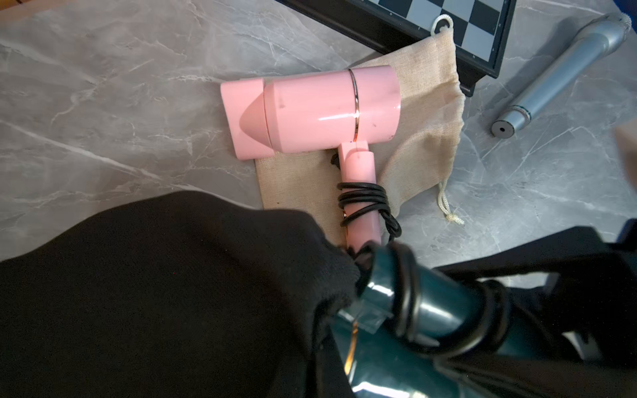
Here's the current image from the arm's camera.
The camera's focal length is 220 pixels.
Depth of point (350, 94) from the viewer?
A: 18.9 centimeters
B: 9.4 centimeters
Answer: A
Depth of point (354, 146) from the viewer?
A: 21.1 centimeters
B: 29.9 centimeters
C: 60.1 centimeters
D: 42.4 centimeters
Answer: A
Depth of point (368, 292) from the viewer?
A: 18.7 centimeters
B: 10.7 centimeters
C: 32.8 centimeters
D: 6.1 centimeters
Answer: B
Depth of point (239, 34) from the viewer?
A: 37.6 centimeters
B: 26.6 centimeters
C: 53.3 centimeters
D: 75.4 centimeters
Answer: B
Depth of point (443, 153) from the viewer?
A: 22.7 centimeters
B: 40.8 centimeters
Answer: A
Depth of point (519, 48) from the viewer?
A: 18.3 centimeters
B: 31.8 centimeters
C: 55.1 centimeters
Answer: B
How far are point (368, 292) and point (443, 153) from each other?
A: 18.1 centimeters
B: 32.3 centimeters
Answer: A
